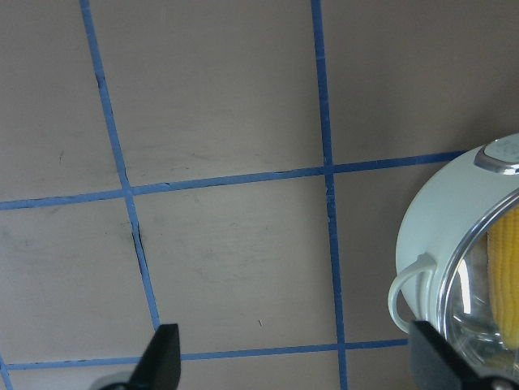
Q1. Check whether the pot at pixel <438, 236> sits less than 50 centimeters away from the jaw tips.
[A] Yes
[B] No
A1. A

